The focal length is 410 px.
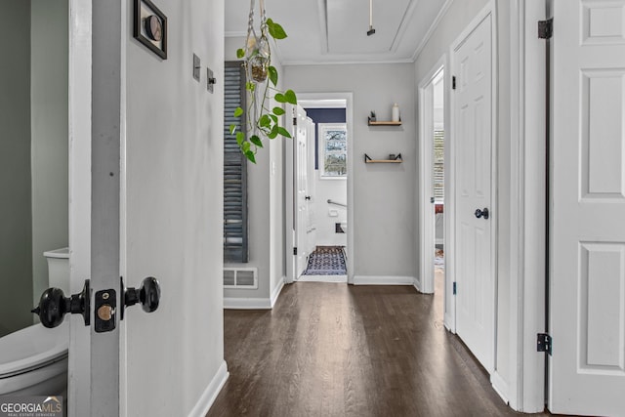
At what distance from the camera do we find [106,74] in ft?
1.89

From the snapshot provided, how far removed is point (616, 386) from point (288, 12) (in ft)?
10.7

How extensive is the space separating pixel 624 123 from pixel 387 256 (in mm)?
3010

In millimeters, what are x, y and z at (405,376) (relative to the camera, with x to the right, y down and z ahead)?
(534, 962, 2332)

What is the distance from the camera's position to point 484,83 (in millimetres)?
2436

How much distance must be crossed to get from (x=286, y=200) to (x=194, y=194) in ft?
9.40

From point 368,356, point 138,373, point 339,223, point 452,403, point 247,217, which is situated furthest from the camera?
point 339,223

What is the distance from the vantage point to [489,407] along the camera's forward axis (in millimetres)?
1999

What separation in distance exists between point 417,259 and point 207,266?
295 cm

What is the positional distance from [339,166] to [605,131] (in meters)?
5.79

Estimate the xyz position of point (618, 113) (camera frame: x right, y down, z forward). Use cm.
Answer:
(140, -43, 186)

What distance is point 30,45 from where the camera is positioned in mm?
1427

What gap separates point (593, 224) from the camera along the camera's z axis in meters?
1.88

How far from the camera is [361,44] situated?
163 inches

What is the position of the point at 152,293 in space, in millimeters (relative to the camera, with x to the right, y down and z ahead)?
(-256, 136, 652)

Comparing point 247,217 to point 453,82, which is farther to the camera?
point 247,217

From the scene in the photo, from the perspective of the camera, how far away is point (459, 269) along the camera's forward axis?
9.79 feet

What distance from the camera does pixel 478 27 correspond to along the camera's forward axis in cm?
254

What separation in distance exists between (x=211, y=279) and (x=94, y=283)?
1568 mm

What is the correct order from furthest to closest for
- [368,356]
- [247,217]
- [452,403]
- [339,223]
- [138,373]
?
1. [339,223]
2. [247,217]
3. [368,356]
4. [452,403]
5. [138,373]

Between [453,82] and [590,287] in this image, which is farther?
[453,82]

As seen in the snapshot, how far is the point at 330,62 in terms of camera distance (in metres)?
4.62

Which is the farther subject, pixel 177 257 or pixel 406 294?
pixel 406 294
